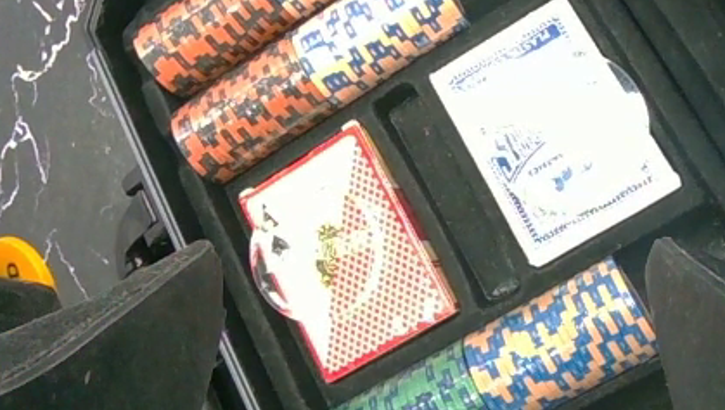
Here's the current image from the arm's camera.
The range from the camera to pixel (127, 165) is 40 centimetres.
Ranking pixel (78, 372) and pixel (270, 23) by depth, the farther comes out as pixel (270, 23).
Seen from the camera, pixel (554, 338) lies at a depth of 27 centimetres.
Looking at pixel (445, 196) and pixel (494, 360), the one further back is pixel (445, 196).
